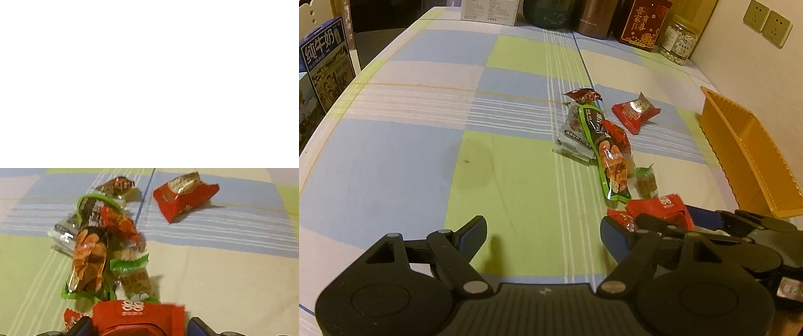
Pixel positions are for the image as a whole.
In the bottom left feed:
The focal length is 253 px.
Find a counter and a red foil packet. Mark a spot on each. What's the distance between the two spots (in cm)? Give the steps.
Counter: at (225, 238), depth ≈ 23.5 cm
Red foil packet: at (182, 196), depth ≈ 25.1 cm
Gap in the image plane ≈ 5.9 cm
Depth gap = 25.1 - 23.5 = 1.6 cm
Straight-line distance = sqrt(gap in the image plane^2 + depth gap^2) = sqrt(5.9^2 + 1.6^2) = 6.1 cm
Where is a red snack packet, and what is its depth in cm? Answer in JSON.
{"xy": [139, 332], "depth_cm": 14.9}
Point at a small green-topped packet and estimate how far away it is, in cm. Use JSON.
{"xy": [134, 271], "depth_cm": 18.7}
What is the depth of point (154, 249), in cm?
23.3
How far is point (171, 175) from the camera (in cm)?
33.2
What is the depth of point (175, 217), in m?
0.262
